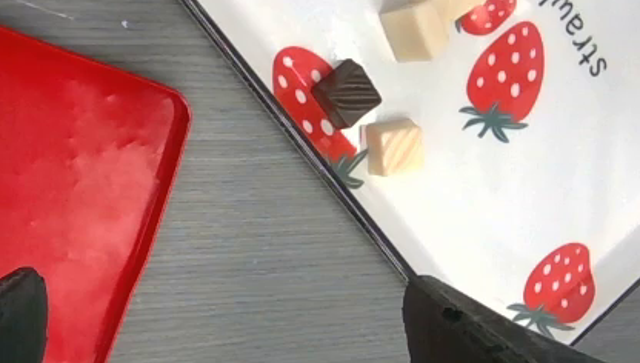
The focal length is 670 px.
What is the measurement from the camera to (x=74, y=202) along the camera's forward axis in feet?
1.01

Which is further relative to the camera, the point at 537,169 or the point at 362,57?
the point at 537,169

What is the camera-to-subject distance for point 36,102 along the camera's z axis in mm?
293

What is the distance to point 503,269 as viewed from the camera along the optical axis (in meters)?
0.41

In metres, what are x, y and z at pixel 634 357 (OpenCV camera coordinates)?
(0.209, 0.119, 0.471)

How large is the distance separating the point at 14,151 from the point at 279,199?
0.440ft

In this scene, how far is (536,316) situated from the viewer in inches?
16.75

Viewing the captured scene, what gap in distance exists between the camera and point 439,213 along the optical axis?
384 millimetres

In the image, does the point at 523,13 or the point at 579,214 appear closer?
the point at 523,13

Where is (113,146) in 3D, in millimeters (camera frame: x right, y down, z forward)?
(-100, -17, 311)

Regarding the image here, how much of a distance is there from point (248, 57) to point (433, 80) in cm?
10.3

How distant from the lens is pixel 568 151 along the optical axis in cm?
40.7

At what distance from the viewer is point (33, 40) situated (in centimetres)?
28.1

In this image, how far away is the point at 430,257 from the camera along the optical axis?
38.8cm

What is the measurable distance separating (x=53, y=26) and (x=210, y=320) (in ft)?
0.56

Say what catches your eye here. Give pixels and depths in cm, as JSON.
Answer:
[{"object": "chocolate", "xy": [346, 91], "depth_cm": 33.2}, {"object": "desk", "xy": [276, 291], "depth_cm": 36.2}]

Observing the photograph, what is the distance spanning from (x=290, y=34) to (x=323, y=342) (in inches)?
6.78

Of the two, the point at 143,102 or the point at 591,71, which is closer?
the point at 143,102
